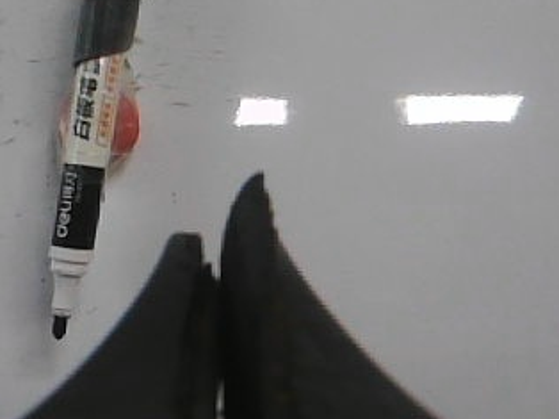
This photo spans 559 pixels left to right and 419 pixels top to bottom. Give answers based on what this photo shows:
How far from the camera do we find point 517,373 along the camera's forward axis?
35.1cm

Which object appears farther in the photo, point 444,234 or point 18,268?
point 444,234

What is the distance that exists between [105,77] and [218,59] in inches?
1.98

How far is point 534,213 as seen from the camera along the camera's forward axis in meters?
0.347

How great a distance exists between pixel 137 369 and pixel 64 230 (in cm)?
21.6

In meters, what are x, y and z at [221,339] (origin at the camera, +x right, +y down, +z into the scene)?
(-0.007, 0.016, 0.114)

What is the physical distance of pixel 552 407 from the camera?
1.162ft

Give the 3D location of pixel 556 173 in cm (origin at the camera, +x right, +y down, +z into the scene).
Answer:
(10.7, -1.4, 34.7)

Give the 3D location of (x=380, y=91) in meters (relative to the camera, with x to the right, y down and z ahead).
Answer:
(0.039, -0.045, 0.336)

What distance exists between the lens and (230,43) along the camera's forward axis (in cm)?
32.6

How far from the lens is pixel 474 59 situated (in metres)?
0.340

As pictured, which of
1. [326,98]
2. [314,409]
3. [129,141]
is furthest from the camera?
[326,98]

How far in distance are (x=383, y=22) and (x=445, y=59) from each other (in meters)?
0.028

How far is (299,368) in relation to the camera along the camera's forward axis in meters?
0.086

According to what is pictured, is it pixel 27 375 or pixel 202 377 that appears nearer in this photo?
pixel 202 377

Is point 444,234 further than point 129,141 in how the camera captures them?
Yes

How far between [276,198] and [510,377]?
0.112 meters

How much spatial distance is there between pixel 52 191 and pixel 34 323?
4.8 cm

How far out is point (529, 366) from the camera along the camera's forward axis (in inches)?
13.85

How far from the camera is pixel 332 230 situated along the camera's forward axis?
336 millimetres

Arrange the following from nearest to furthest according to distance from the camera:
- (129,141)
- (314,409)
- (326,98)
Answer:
(314,409)
(129,141)
(326,98)

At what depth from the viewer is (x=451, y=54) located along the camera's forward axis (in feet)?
1.112

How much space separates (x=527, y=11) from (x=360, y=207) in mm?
101
